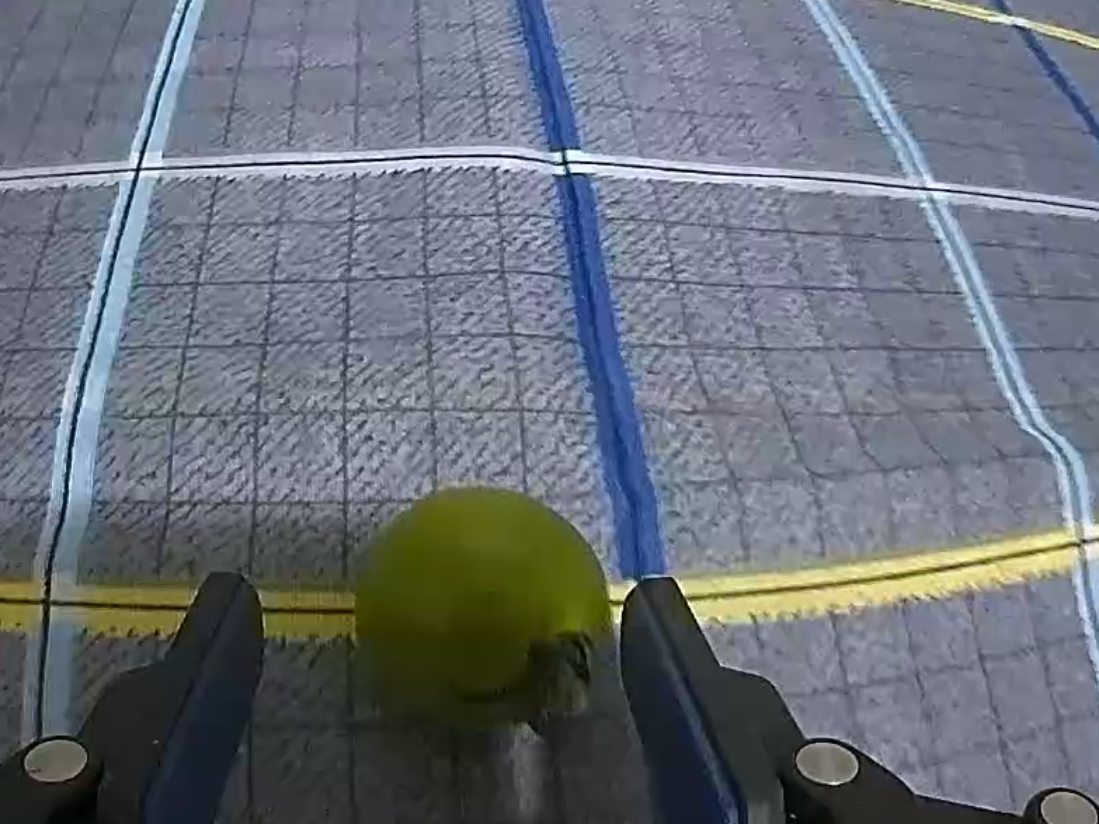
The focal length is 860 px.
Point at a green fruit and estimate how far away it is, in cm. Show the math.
Location: (484, 607)
Edges: (483, 487), (483, 725)
Apparent size = 725 − 487 = 238 px
Physical size ≈ 3.3 cm
Depth = focal length × physical size ÷ apparent size = 860 × 3.3 ÷ 238 = 11.9 cm
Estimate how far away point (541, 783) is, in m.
0.125
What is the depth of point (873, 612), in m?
0.142
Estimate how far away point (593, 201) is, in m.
0.195
